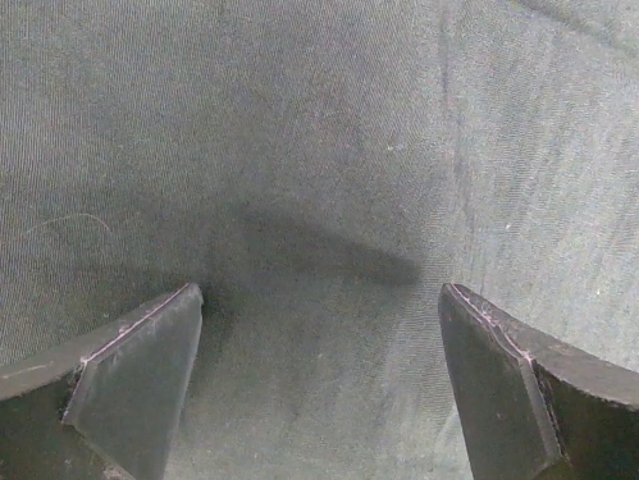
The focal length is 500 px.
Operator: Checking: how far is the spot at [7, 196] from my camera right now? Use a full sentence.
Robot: Relative to the camera, the spot at [7, 196] sits at a depth of 13.3 centimeters.
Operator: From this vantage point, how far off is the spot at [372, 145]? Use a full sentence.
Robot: The image puts the spot at [372, 145] at a depth of 15.3 centimeters.
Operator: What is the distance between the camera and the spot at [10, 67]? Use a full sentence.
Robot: From the look of it, the spot at [10, 67] is 12.5 centimeters from the camera.
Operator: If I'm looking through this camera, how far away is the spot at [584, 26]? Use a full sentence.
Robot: The spot at [584, 26] is at a depth of 15.9 centimeters.
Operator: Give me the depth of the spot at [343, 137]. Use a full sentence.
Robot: In camera coordinates, the spot at [343, 137] has a depth of 15.0 centimeters.
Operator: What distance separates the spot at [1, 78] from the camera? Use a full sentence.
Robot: In this image, the depth of the spot at [1, 78] is roughly 12.5 centimeters.
